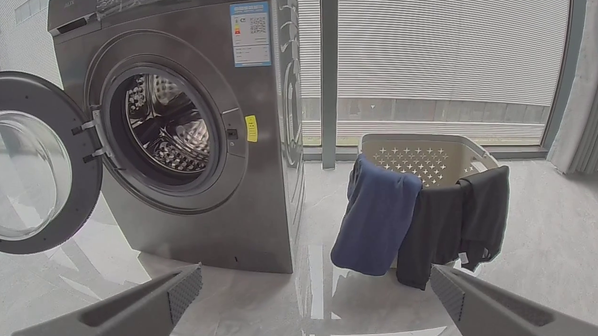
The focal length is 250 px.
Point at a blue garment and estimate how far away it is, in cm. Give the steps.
Location: (380, 196)
Edge pixels: (346, 209), (408, 228)
Size in pixels = √((408 − 346)² + (228 − 209)²) = 65 px
True size ≈ 15.3 cm
Depth = focal length × true size ÷ size in pixels = 250 × 15.3 ÷ 65 = 58.8 cm
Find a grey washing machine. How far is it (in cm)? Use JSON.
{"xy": [178, 47], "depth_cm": 41.1}
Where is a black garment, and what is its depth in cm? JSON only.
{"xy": [459, 219], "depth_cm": 54.5}
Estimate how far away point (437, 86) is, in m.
1.195
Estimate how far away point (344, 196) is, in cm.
104.2
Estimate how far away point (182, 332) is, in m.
0.505
